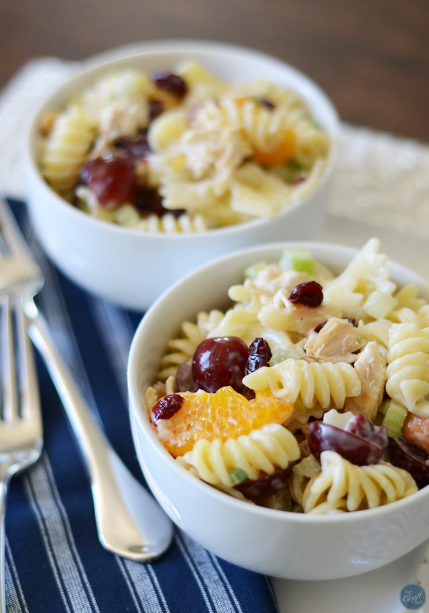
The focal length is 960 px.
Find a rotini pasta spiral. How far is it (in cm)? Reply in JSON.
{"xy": [242, 454], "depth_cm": 27.9}
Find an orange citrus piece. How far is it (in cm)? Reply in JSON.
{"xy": [219, 418], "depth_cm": 29.1}
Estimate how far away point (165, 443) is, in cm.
29.1
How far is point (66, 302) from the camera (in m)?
0.416
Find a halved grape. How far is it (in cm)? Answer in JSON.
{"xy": [345, 444], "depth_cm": 27.7}
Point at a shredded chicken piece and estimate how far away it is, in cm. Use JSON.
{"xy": [369, 382], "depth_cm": 29.9}
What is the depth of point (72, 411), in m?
0.361
